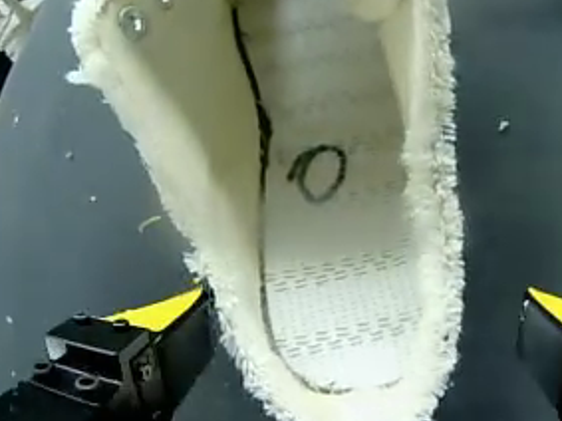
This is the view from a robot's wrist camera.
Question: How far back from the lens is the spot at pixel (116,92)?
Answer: Approximately 10.3 centimeters

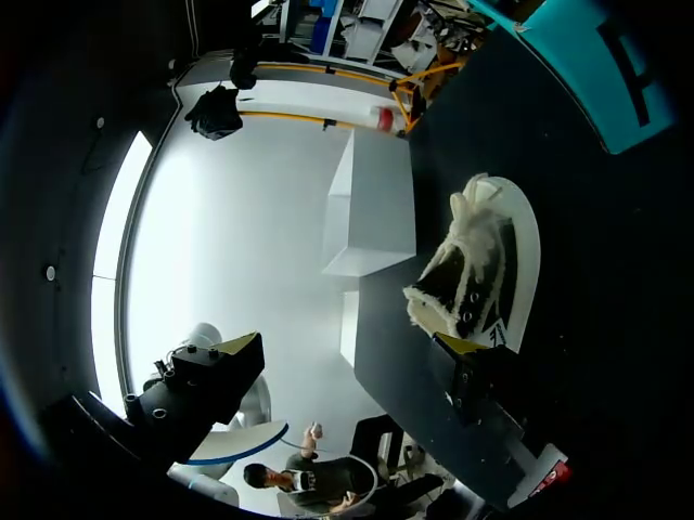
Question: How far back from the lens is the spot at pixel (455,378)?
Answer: Approximately 7.7 centimeters

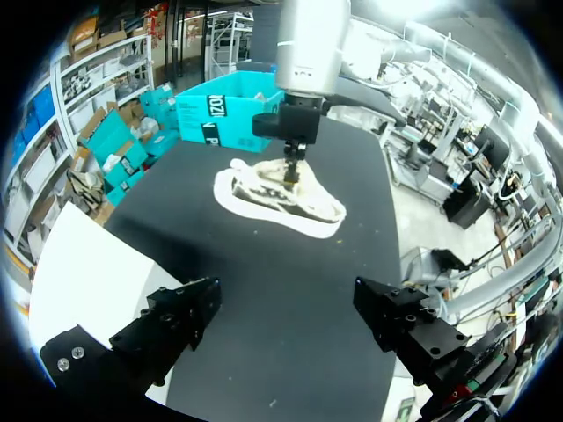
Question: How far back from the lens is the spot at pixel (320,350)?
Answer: Approximately 23.3 centimeters

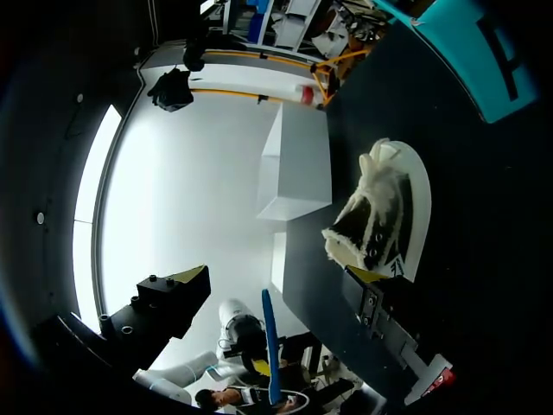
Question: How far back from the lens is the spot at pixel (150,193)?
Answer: Approximately 145.3 centimeters

